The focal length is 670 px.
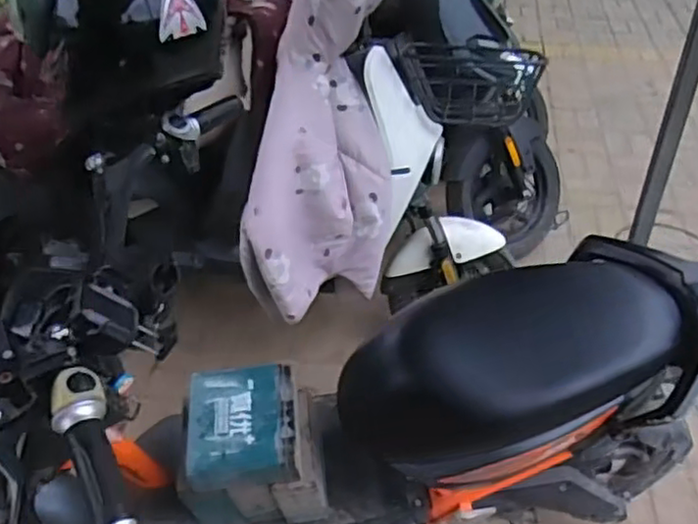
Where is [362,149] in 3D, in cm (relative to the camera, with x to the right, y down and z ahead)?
(2.8, -23.9, 142.3)

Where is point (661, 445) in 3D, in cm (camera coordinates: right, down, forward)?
(57.9, 34.1, 123.9)

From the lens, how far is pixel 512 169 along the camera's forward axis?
193.5cm

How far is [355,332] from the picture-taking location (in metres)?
1.750

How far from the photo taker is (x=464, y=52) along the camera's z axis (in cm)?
170.2

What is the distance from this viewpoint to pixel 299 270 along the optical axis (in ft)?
4.554

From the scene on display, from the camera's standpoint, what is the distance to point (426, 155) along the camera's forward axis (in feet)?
4.979

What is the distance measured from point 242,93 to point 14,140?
522mm

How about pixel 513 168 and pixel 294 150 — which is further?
pixel 513 168

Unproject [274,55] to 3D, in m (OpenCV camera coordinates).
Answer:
(-0.159, -0.437, 1.417)

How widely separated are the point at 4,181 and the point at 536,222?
1462mm

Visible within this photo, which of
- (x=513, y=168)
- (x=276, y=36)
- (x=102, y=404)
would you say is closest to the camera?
(x=102, y=404)

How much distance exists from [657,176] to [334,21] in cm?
73.3

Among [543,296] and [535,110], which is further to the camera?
[535,110]

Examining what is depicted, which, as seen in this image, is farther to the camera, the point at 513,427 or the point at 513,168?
the point at 513,168

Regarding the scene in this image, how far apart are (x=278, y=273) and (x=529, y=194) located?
0.980 metres

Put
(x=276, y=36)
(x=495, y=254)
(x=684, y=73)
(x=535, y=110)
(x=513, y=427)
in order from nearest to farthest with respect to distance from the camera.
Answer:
(x=513, y=427), (x=684, y=73), (x=276, y=36), (x=495, y=254), (x=535, y=110)

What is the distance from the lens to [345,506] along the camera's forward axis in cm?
116.0

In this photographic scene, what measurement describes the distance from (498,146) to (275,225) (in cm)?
85.4

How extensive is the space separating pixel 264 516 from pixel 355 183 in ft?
2.238

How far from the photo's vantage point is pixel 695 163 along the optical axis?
2216 millimetres

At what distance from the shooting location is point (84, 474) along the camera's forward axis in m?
0.543

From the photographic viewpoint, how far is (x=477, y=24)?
171.7 cm
